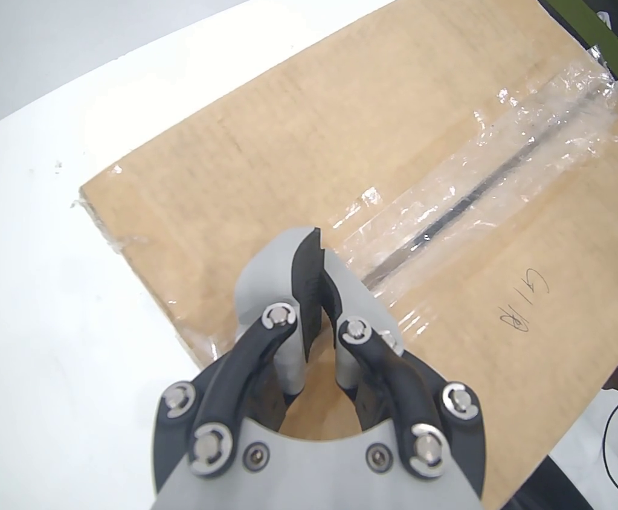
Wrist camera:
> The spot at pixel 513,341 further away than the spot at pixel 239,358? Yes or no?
Yes
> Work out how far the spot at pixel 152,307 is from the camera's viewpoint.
28.3 centimetres
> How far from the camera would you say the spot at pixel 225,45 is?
33.6 centimetres
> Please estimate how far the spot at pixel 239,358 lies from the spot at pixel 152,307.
24.4 centimetres
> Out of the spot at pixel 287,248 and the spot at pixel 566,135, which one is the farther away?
The spot at pixel 566,135
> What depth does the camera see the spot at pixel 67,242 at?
28.7 centimetres
